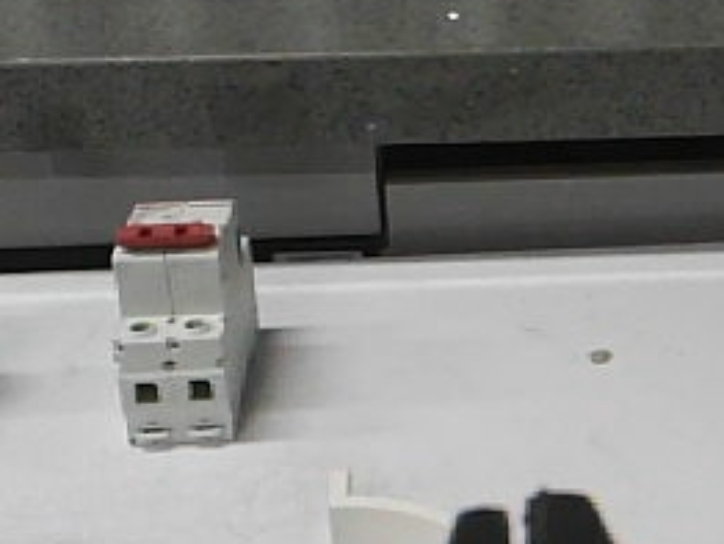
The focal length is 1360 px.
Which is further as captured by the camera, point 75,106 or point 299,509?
point 75,106

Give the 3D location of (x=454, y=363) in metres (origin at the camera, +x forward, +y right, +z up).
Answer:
(0.514, 0.035, -0.035)

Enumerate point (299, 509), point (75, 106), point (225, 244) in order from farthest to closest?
point (75, 106) > point (225, 244) > point (299, 509)

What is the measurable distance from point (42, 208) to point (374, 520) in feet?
0.82

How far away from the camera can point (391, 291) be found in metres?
0.57

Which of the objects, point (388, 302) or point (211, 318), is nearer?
point (211, 318)

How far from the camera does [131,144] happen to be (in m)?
0.56

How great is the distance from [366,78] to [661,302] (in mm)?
150

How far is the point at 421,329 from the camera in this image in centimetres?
53.9

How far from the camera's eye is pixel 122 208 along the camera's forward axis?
0.59 m

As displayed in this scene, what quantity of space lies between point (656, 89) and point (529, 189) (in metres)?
0.07

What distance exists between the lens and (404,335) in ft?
1.76

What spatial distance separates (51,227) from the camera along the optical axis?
1.960 ft

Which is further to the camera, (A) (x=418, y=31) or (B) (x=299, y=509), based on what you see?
(A) (x=418, y=31)

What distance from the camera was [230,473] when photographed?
46.2cm

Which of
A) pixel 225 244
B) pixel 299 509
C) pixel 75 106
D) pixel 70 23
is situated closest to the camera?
pixel 299 509

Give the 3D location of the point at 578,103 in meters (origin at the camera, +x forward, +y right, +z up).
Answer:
(0.544, 0.088, 0.068)

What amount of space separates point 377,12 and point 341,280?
117mm

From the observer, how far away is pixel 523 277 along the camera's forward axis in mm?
570

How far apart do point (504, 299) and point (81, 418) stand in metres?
0.17

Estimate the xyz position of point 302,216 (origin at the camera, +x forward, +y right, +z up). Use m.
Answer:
(0.585, -0.025, 0.024)

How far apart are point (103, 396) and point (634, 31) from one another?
25.3 cm

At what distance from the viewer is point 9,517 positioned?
1.480 ft
